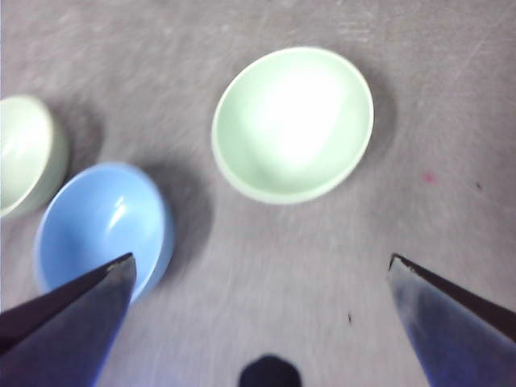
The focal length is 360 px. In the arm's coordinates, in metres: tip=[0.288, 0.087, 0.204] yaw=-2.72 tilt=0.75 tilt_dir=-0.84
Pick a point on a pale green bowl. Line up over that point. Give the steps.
Pale green bowl: pixel (293, 120)
Where the gripper would land: (325, 296)
Gap right in the image ≈ -0.022 m
Gap up in the image ≈ 0.166 m
Image right, in the arm's axes = (cos(yaw), sin(yaw)) = (cos(-2.72), sin(-2.72)) = (-0.912, -0.409)
Image up, in the arm's axes = (-sin(yaw), cos(yaw)) = (0.409, -0.912)
Move = gap right × image right + gap up × image up = -0.022 × (-0.912, -0.409) + 0.166 × (0.409, -0.912) = (0.088, -0.142) m
New position = tip + move = (0.288, 0.087) + (0.088, -0.142) = (0.376, -0.055) m
Distance to move = √(0.088² + (-0.142)²) = 0.167 m
Lined up already (within 0.02 m)? 0.167 ≥ 0.02, so no
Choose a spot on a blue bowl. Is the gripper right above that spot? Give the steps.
Blue bowl: pixel (110, 213)
Where the gripper would land: (325, 296)
Gap right in the image ≈ -0.222 m
Gap up in the image ≈ 0.086 m
Image right, in the arm's axes = (cos(yaw), sin(yaw)) = (cos(-2.72), sin(-2.72)) = (-0.912, -0.409)
Image up, in the arm's axes = (-sin(yaw), cos(yaw)) = (0.409, -0.912)
Move = gap right × image right + gap up × image up = -0.222 × (-0.912, -0.409) + 0.086 × (0.409, -0.912) = (0.238, 0.012) m
New position = tip + move = (0.288, 0.087) + (0.238, 0.012) = (0.526, 0.099) m
Distance to move = √(0.238² + 0.012²) = 0.238 m
Lined up (within 0.02 m)? 0.238 ≥ 0.02, so no
